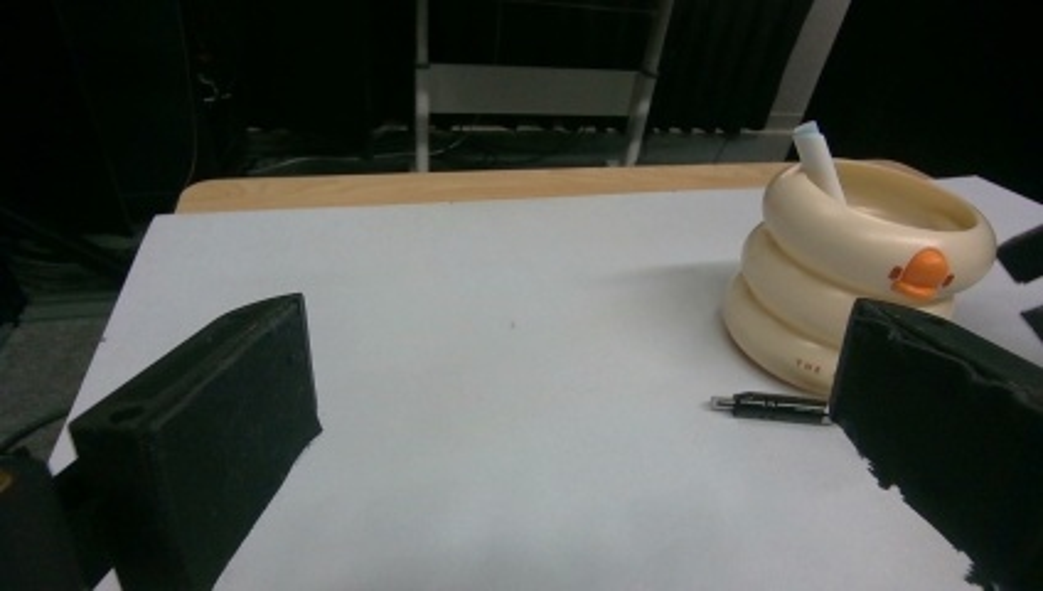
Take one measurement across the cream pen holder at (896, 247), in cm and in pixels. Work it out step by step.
Actual size: about 12.8 cm
Edges: (799, 384), (905, 173)
Size in pixels = sqrt((905 - 799)^2 + (384 - 173)^2) = 236 px
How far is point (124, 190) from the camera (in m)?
1.203
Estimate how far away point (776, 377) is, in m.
0.287
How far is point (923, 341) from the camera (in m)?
0.070
